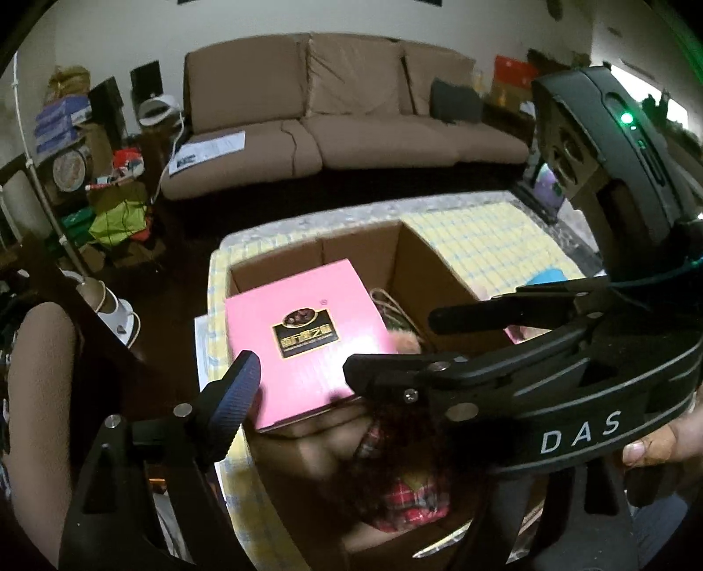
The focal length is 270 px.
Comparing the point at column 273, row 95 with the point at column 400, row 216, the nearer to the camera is the point at column 400, row 216.
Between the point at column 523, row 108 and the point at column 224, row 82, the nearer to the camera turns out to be the point at column 224, row 82.
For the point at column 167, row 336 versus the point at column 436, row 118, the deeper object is the point at column 436, row 118.
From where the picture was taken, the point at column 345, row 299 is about 17.7 centimetres away.
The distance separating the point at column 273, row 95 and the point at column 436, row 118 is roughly 89.5 centimetres.
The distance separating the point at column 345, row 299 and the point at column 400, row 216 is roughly 41.2 centimetres.
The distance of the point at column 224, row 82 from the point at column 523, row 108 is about 203.7 centimetres.
